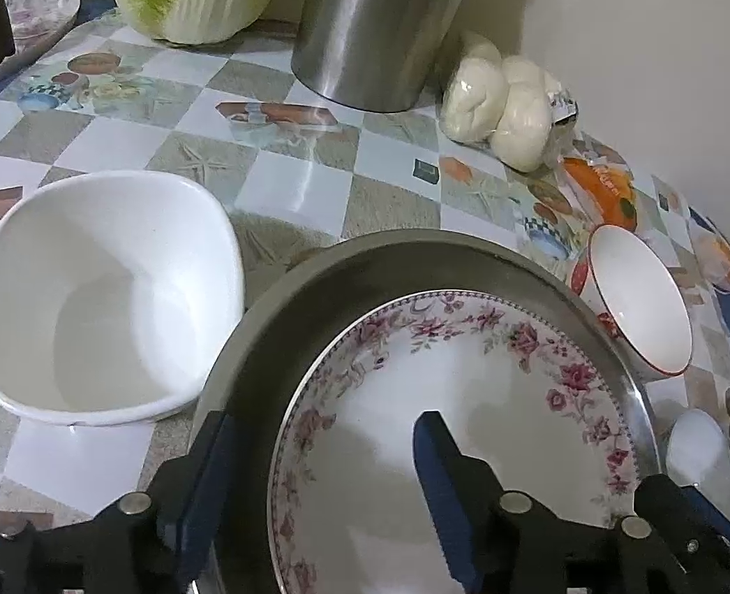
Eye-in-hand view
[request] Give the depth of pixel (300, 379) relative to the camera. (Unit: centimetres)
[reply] Roughly 14.6 cm from the viewpoint.
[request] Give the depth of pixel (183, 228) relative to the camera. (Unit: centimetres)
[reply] Roughly 17.8 cm from the viewpoint.
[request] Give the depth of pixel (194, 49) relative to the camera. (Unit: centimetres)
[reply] Roughly 33.0 cm from the viewpoint.
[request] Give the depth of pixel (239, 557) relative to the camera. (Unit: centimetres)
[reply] Roughly 10.7 cm from the viewpoint.
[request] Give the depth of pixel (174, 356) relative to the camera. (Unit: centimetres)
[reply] Roughly 19.0 cm from the viewpoint.
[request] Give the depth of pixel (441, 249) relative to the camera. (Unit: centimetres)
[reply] Roughly 20.0 cm from the viewpoint.
